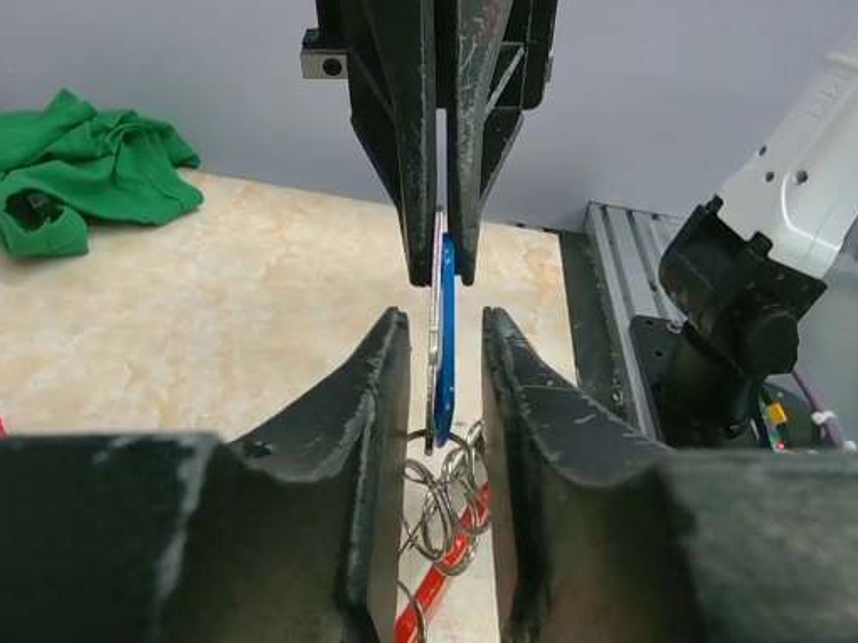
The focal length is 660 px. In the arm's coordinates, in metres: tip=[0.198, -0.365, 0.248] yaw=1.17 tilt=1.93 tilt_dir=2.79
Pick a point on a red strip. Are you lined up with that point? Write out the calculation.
Red strip: pixel (431, 591)
Where the gripper would land if lowered straight down: (446, 324)
Gap right in the image ≈ 0.015 m (as if seen from straight overhead; perspective puts the point's pixel left of the landing spot)
Gap up in the image ≈ 0.082 m (as if seen from straight overhead; perspective puts the point's pixel below the landing spot)
Image right, in the arm's axes = (cos(yaw), sin(yaw)) = (cos(1.17), sin(1.17)) = (0.390, 0.921)
Image up, in the arm's axes = (-sin(yaw), cos(yaw)) = (-0.921, 0.390)
Move = gap right * image right + gap up * image up = 0.015 * (0.390, 0.921) + 0.082 * (-0.921, 0.390) = (-0.070, 0.046) m
Goal = tip + move = (0.198, -0.365) + (-0.070, 0.046) = (0.128, -0.319) m
Distance to move = sqrt((-0.070)^2 + 0.046^2) = 0.084 m
Lined up (within 0.02 m)? 0.084 >= 0.02, so no
